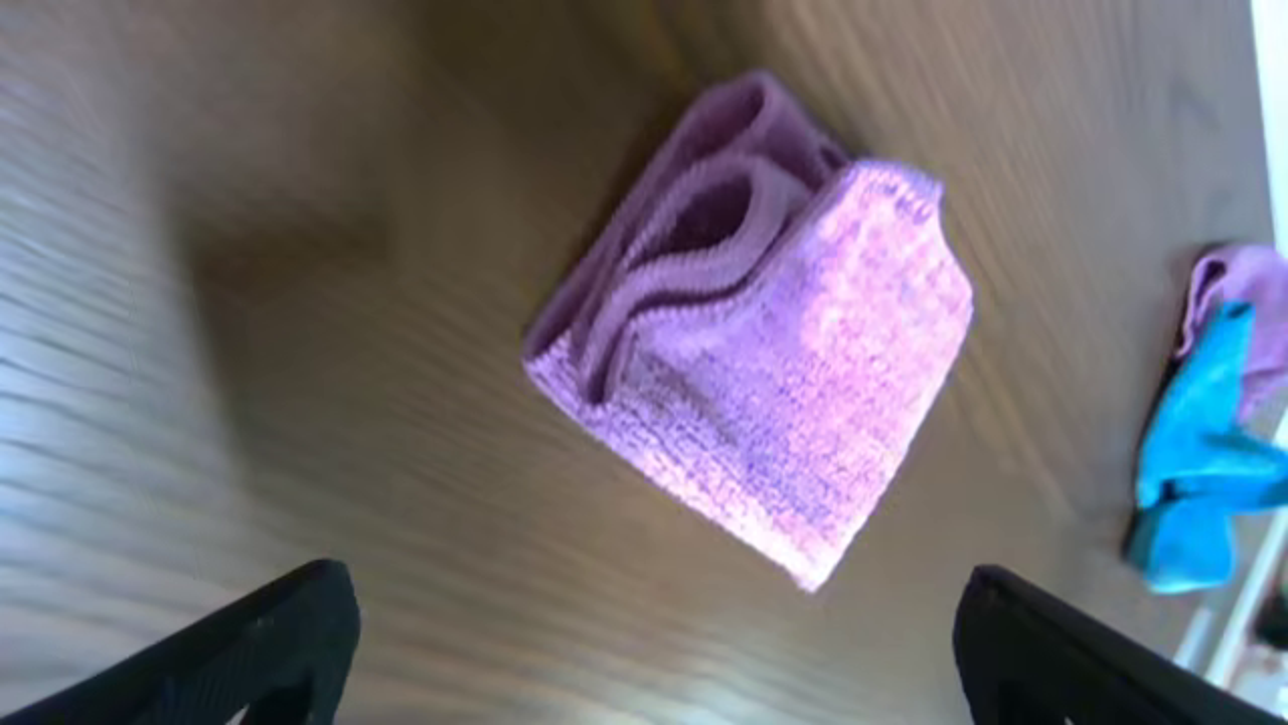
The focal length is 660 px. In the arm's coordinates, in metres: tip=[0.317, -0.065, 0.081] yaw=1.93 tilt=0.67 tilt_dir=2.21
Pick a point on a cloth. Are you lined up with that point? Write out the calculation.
Cloth: at (801, 232)
Going straight down, the gripper lands at: (427, 415)
Offset right in the picture ≈ 0.076 m
Offset up in the picture ≈ 0.046 m
Picture right, in the arm's axes = (cos(yaw), sin(yaw)) = (cos(1.93), sin(1.93)) = (-0.352, 0.936)
Picture up, in the arm's axes = (-sin(yaw), cos(yaw)) = (-0.936, -0.352)
Move = offset right × picture right + offset up × picture up = 0.076 × (-0.352, 0.936) + 0.046 × (-0.936, -0.352) = (-0.070, 0.055) m
New position = tip + move = (0.317, -0.065) + (-0.070, 0.055) = (0.247, -0.010) m
Distance to move = √((-0.070)² + 0.055²) = 0.089 m
Lined up (within 0.02 m)? 0.089 ≥ 0.02, so no
